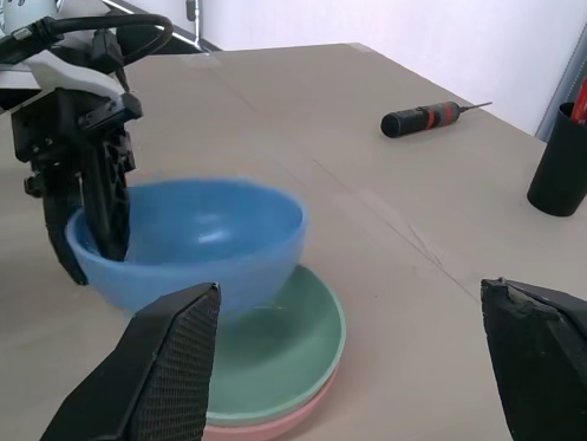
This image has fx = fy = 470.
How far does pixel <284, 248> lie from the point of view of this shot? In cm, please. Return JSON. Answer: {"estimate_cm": 27.1}
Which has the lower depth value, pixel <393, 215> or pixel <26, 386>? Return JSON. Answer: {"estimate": "pixel <26, 386>"}
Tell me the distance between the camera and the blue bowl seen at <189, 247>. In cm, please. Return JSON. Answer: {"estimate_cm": 33.7}
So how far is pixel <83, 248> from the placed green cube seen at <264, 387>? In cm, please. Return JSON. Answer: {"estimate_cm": null}
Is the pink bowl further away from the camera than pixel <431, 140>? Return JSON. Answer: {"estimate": false}
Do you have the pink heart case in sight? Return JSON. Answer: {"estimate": false}
